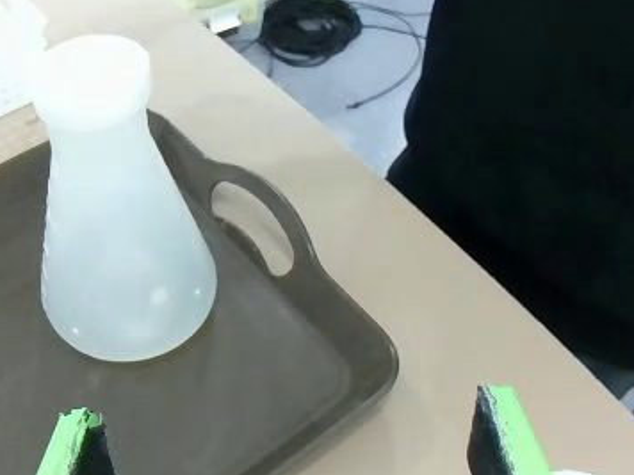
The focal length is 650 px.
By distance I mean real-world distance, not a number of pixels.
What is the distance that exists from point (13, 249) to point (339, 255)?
0.22 meters

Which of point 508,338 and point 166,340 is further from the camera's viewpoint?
point 508,338

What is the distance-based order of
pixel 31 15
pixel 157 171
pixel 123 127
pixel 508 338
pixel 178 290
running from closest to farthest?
pixel 123 127 < pixel 157 171 < pixel 178 290 < pixel 508 338 < pixel 31 15

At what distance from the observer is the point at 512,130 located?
458 millimetres

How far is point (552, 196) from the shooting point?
45.5cm

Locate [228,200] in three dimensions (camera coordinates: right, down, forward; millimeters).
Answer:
(-58, -25, 427)

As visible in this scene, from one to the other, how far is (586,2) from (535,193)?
150 mm

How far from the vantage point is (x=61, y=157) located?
0.26 m

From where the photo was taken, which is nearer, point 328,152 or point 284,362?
point 284,362

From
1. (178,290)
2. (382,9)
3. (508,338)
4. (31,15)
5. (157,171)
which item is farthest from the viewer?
(382,9)

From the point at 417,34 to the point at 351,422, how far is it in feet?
6.43

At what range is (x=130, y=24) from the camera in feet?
1.89

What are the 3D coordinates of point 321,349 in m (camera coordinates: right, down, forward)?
(0.003, 0.065, 0.373)

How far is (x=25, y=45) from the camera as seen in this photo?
444mm

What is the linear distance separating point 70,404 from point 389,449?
179 millimetres

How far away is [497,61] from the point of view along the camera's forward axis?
443 mm

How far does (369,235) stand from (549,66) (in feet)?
0.56

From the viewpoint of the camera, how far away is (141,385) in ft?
1.14

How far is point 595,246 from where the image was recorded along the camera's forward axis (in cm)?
44.7

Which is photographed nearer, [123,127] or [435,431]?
[123,127]

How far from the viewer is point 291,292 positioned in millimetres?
390

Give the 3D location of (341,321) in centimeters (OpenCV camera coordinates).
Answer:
(1.4, 4.8, 37.0)

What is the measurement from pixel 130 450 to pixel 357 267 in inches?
7.19
